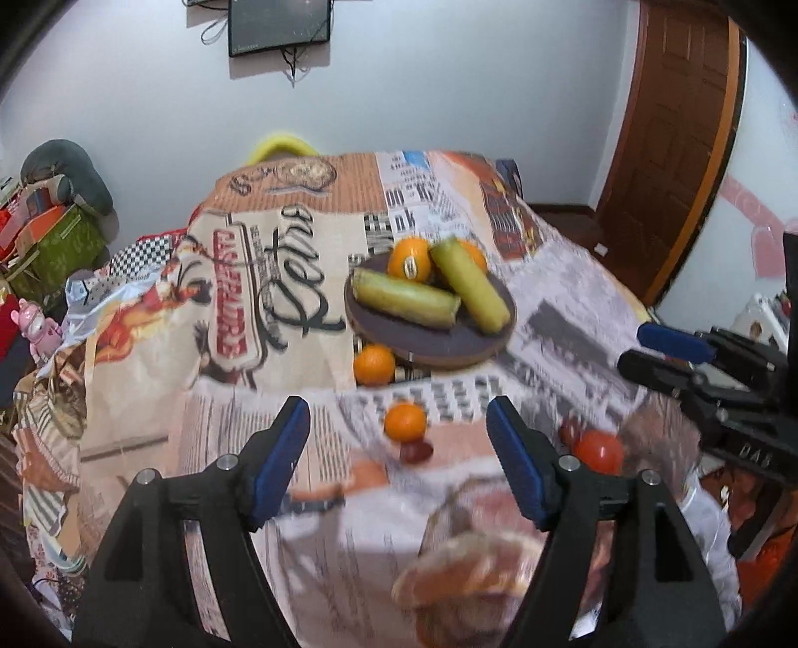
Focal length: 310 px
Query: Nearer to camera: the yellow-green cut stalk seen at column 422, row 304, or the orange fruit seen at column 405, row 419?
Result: Should be the orange fruit.
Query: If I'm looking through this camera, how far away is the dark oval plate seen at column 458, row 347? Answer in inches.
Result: I'd estimate 11.8 inches.
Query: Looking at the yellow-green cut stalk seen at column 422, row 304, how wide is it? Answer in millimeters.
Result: Maybe 39 millimeters.
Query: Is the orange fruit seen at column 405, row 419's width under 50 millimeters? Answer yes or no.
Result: Yes
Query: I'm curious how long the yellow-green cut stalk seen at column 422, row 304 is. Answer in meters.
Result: About 0.109 meters, I think.
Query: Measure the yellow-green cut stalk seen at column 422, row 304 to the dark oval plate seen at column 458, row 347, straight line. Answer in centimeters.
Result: Somewhere around 5.6 centimeters.
